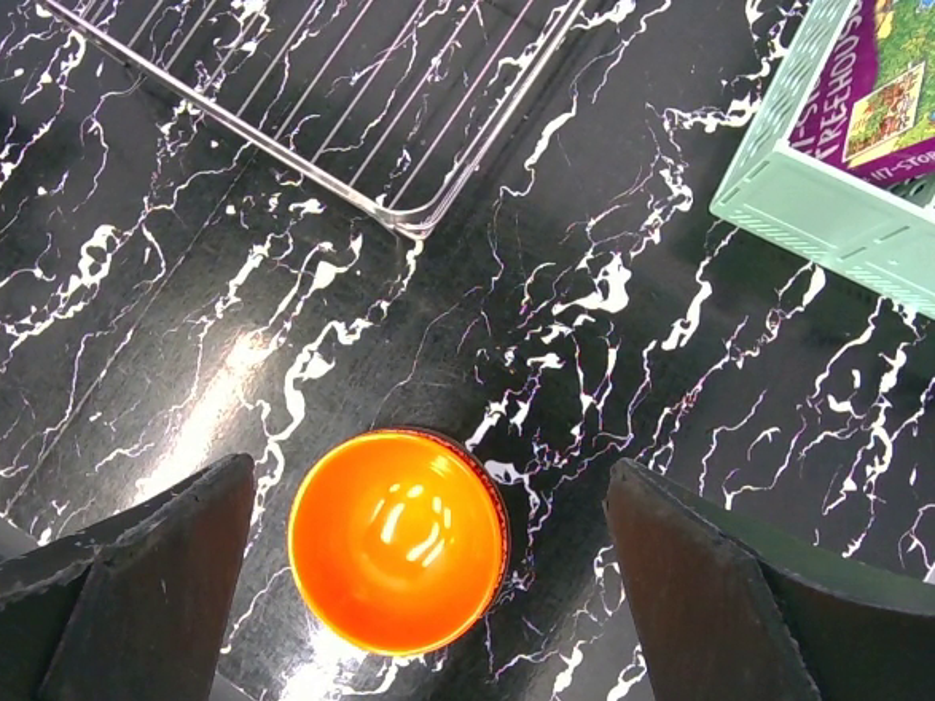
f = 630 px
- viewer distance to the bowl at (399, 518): 343 millimeters.
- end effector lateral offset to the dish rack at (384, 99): 29 millimeters left.
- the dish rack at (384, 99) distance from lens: 425 millimeters.
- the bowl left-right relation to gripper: Left.
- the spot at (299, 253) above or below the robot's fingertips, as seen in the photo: Above.
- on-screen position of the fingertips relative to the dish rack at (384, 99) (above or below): Below.
